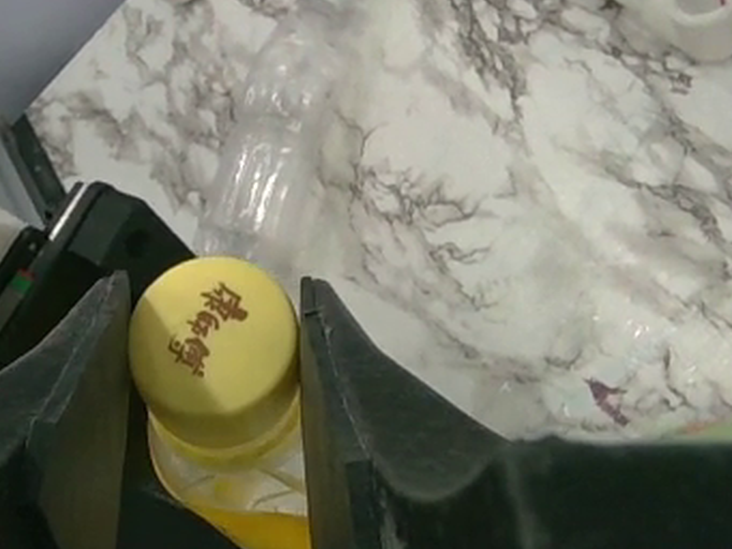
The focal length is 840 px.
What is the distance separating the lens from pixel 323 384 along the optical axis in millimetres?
98

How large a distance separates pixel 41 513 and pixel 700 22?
422 mm

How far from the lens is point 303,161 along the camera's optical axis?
548 millimetres

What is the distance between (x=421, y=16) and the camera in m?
0.559

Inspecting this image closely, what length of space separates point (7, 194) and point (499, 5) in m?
0.451

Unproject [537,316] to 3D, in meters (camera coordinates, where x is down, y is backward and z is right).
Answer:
(0.021, -0.469, 0.090)

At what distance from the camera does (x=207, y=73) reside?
25.17 inches

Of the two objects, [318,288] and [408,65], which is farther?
[408,65]

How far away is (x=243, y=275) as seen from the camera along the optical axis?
0.137m

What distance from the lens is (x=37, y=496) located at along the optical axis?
0.234 feet

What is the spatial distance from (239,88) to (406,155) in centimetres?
16.1

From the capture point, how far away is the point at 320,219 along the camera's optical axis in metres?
0.552

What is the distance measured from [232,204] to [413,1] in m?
0.185

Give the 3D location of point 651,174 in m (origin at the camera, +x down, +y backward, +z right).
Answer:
(-0.054, -0.462, 0.149)

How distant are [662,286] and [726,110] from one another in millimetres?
99

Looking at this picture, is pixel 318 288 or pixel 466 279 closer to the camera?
pixel 318 288

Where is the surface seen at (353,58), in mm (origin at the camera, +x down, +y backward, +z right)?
(-150, -577, -9)

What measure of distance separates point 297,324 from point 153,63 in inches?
23.18

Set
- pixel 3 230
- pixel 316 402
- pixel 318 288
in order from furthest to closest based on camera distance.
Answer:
pixel 3 230 > pixel 318 288 > pixel 316 402

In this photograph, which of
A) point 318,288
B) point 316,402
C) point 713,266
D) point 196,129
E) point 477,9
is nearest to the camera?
point 316,402

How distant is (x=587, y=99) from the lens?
0.490m

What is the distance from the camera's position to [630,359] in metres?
0.442
